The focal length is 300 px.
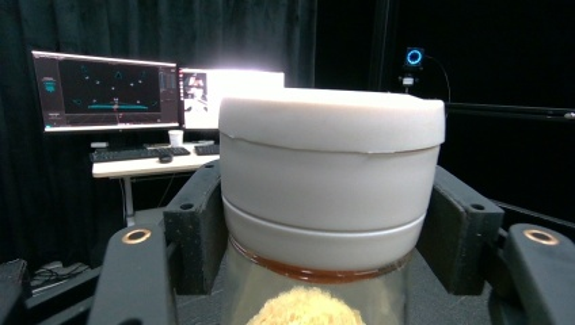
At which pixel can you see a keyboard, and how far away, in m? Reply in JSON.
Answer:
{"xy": [128, 155], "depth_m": 1.312}

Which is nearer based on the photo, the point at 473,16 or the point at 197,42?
the point at 473,16

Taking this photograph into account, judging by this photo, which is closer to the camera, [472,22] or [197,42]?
[472,22]

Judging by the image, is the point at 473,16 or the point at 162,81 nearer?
the point at 473,16

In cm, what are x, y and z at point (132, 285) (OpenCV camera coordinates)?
(-2.9, 2.3, 5.5)

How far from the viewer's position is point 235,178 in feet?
0.227

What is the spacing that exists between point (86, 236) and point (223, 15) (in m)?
1.982

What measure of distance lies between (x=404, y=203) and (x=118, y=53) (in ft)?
8.580

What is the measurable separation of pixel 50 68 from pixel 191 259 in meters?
1.580

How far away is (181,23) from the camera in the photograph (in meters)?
2.378

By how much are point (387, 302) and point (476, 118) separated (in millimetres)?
1127

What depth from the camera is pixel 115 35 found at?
2159mm

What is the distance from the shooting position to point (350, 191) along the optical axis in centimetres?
6.0

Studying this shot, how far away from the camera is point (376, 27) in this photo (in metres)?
1.201

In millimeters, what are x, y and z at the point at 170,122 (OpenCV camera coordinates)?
(-620, -214, 1553)

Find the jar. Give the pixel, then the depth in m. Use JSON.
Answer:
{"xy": [331, 183], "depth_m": 0.059}

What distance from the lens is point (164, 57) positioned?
235.7 centimetres

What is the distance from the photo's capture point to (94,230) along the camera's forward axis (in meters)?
1.577

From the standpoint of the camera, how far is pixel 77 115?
130.8cm
